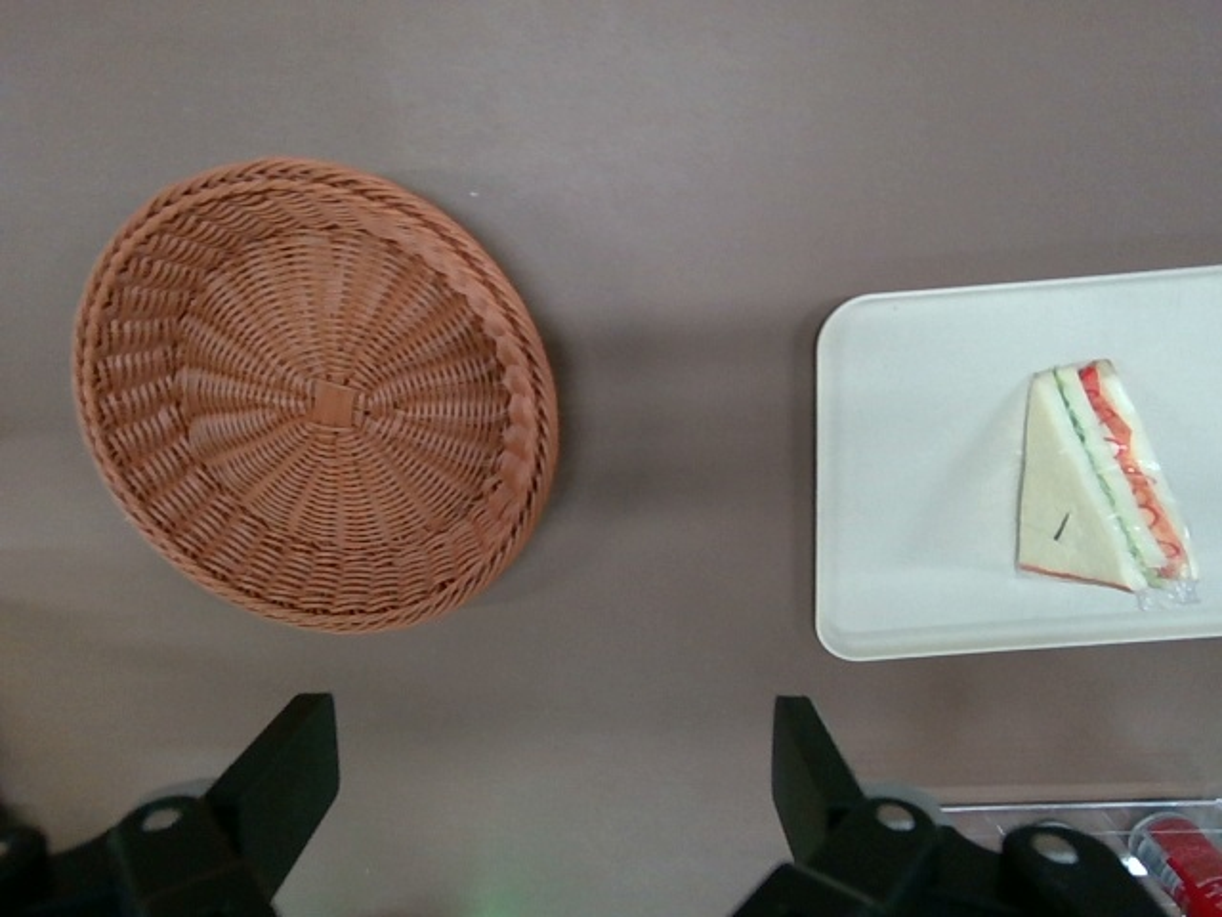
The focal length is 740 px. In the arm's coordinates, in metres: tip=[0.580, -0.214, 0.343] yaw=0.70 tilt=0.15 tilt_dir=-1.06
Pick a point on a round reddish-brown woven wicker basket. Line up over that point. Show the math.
Round reddish-brown woven wicker basket: pixel (316, 396)
Spot straight below the gripper: (608, 389)
Offset right in the picture ≈ -0.191 m
Offset up in the picture ≈ -0.001 m
Picture right, in the arm's axes = (cos(yaw), sin(yaw)) = (cos(0.70), sin(0.70)) = (0.765, 0.644)
Picture up, in the arm's axes = (-sin(yaw), cos(yaw)) = (-0.644, 0.765)
Move = offset right × picture right + offset up × picture up = -0.191 × (0.765, 0.644) + (-0.001) × (-0.644, 0.765) = (-0.145, -0.124) m
Goal = tip + move = (0.580, -0.214) + (-0.145, -0.124) = (0.435, -0.338) m
Distance to move = √((-0.145)² + (-0.124)²) = 0.191 m
Lined up before moving (within 0.02 m)? 0.191 ≥ 0.02, so no
